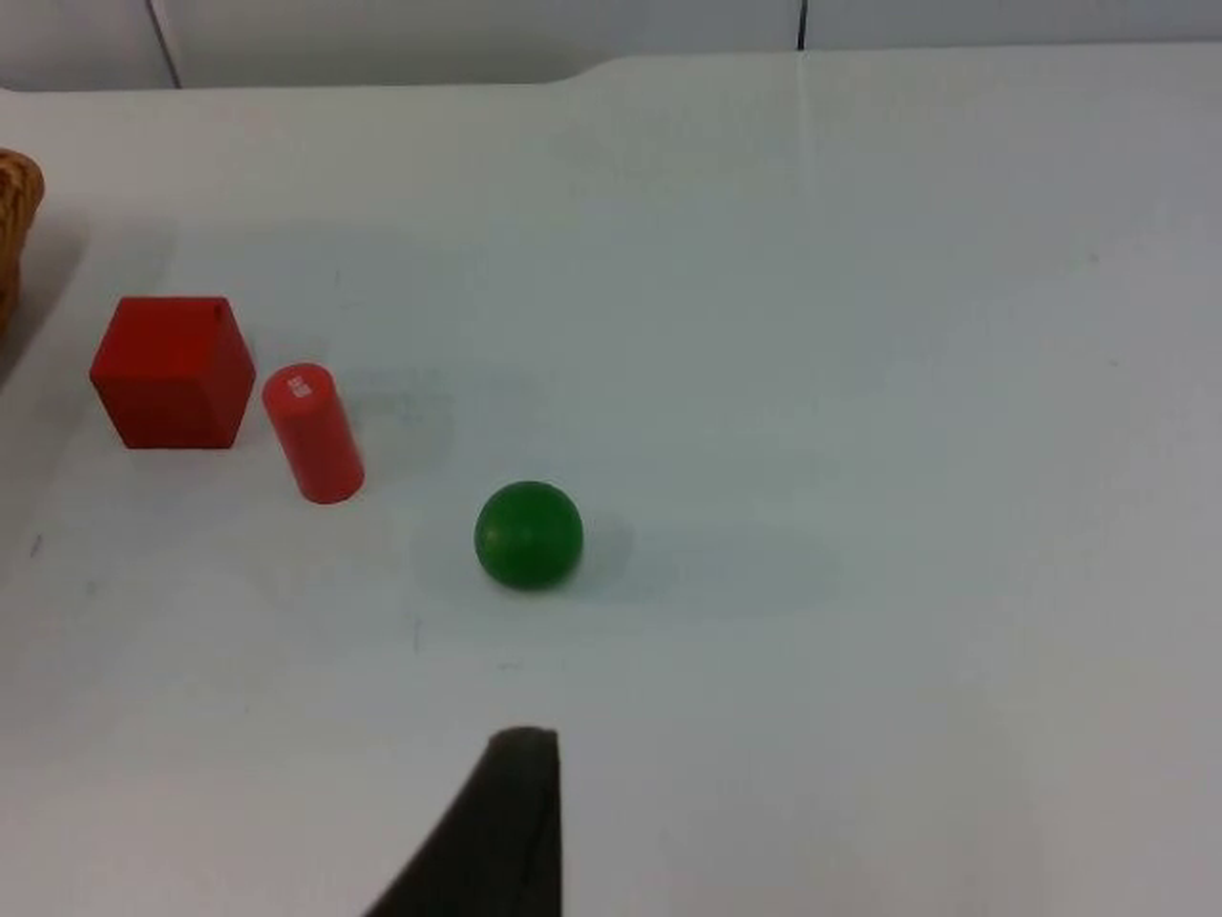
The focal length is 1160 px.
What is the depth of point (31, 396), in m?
0.553
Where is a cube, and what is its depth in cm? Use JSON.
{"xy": [174, 373], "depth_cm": 49.1}
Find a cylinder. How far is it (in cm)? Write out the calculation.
Pixel: (316, 432)
Opposite edges: (289, 365), (338, 502)
Size in the image = sqrt((338 - 289)^2 + (502 - 365)^2) = 145 px
Actual size: about 6.4 cm
Depth = focal length * actual size / size in the image = 1160 * 6.4 / 145 = 51.2 cm
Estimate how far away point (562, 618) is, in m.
0.461
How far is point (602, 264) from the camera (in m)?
0.600
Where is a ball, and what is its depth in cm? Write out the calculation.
Pixel: (529, 533)
Opposite edges: (474, 535), (583, 535)
Size in the image = 583 - 474 = 109 px
Actual size: about 4.3 cm
Depth = focal length * actual size / size in the image = 1160 * 4.3 / 109 = 45.8 cm
